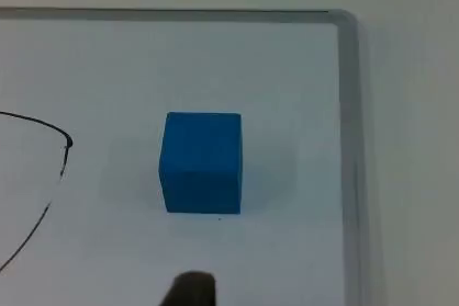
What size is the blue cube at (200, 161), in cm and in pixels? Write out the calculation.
Physical size ≈ 6.7 cm
Endpoints: (199, 213), (201, 113)
Apparent size = √((201 - 199)² + (213 - 113)²) = 100 px
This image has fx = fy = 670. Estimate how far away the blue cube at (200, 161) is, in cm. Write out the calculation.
Distance from the camera = focal length × physical size / apparent size = 670 × 6.7 / 100 = 44.9 cm
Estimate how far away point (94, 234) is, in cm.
44.6
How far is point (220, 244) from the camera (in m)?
0.437
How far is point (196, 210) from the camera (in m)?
0.449
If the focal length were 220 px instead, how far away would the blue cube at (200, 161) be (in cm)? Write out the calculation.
Distance from the camera = focal length × physical size / apparent size = 220 × 6.7 / 100 = 14.7 cm
